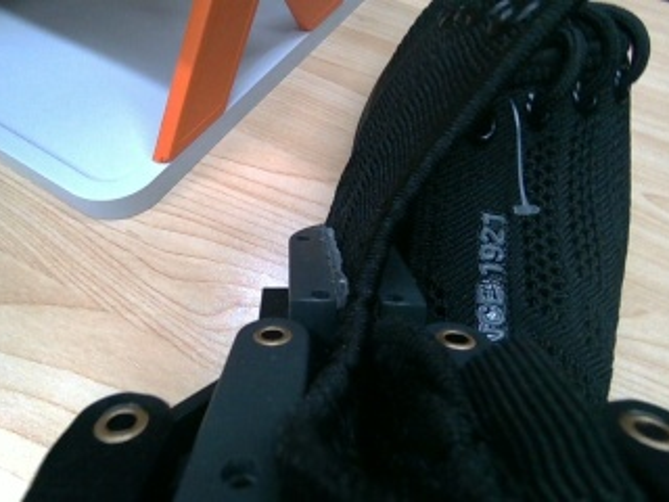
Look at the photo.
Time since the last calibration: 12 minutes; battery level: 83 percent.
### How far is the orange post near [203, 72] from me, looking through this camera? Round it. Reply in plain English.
The range from the camera to the orange post near [203, 72] is 16 cm.

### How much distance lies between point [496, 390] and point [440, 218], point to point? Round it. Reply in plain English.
In the real scene, point [496, 390] and point [440, 218] are separated by 7 cm, point to point.

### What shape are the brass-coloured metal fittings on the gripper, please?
Round rings

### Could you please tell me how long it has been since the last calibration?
It has been 12 minutes since the last calibration.

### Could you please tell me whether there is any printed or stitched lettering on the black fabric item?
Yes, there is.

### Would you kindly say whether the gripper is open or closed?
Closed on the black fabric

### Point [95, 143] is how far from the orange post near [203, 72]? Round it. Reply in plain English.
As the crow flies, the orange post near [203, 72] to point [95, 143] is 6 cm.

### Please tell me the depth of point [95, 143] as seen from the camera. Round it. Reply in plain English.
The distance from the camera to point [95, 143] is 18 cm.

